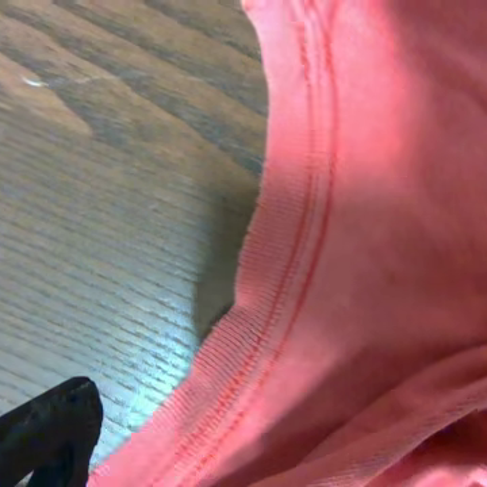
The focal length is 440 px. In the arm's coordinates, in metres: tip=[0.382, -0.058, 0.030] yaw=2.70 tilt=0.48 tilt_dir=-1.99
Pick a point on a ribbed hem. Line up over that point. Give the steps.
Ribbed hem: pixel (279, 272)
Going straight down, the gripper lands at: (305, 357)
Error right in the picture ≈ -0.008 m
Error up in the picture ≈ 0.026 m
Picture right, in the arm's axes = (cos(yaw), sin(yaw)) = (cos(2.70), sin(2.70)) = (-0.904, 0.427)
Picture up, in the arm's axes = (-sin(yaw), cos(yaw)) = (-0.427, -0.904)
Move = error right * picture right + error up * picture up = -0.008 * (-0.904, 0.427) + 0.026 * (-0.427, -0.904) = (-0.004, -0.027) m
Target = tip + move = (0.382, -0.058) + (-0.004, -0.027) = (0.378, -0.085) m
Distance to move = sqrt((-0.004)^2 + (-0.027)^2) = 0.027 m
Lined up before moving (within 0.02 m)? 0.027 >= 0.02, so no
